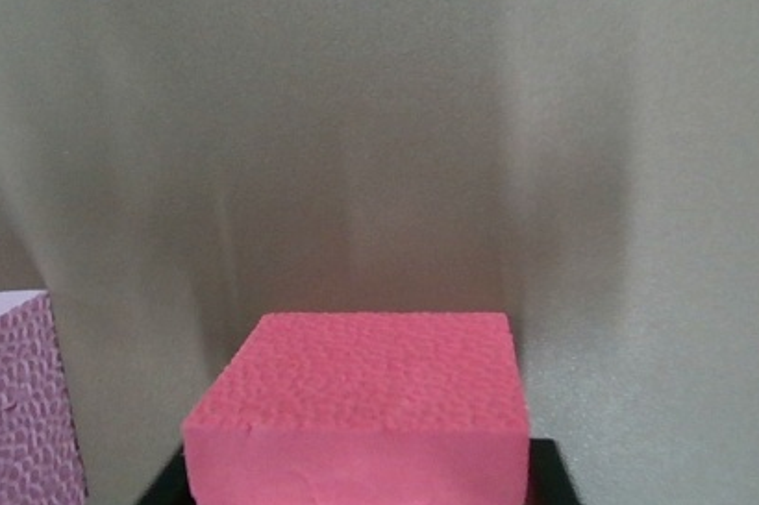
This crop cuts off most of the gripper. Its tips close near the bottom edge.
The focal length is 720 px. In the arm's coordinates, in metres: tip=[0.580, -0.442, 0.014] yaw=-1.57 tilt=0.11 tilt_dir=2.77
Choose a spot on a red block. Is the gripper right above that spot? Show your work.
Red block: pixel (358, 485)
Where the gripper would land: (369, 495)
Error right in the image ≈ 0.003 m
Error up in the image ≈ 0.026 m
Image right, in the arm's axes = (cos(yaw), sin(yaw)) = (cos(-1.57), sin(-1.57)) = (0.001, -1.000)
Image up, in the arm's axes = (-sin(yaw), cos(yaw)) = (1.000, 0.001)
Move = error right × image right + error up × image up = 0.003 × (0.001, -1.000) + 0.026 × (1.000, 0.001) = (0.026, -0.003) m
Goal = tip + move = (0.580, -0.442) + (0.026, -0.003) = (0.606, -0.445) m
Distance to move = √(0.026² + (-0.003)²) = 0.026 m
Lined up (within 0.02 m)? 0.026 ≥ 0.02, so no
